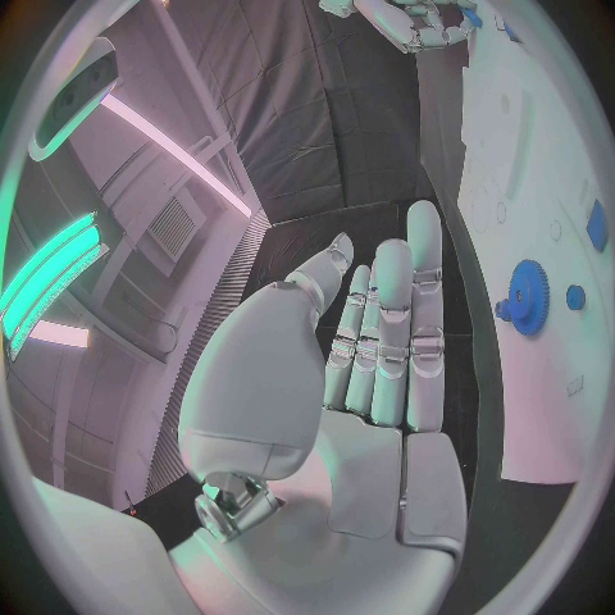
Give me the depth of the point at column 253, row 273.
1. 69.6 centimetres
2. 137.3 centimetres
2

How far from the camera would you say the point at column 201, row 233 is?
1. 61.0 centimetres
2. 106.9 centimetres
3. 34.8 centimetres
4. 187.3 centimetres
4

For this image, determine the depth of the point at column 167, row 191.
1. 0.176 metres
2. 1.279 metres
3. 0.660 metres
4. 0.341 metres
2

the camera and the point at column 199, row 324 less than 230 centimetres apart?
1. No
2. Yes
2

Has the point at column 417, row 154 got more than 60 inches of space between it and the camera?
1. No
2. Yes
1

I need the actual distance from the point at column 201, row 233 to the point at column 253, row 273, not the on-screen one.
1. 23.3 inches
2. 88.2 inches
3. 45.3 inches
3

